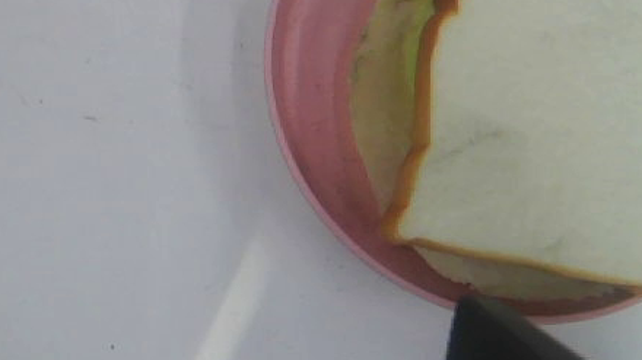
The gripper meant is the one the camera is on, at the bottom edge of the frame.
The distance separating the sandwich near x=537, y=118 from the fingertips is 209 millimetres.
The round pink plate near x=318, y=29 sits 234 millimetres from the gripper's fingertips.
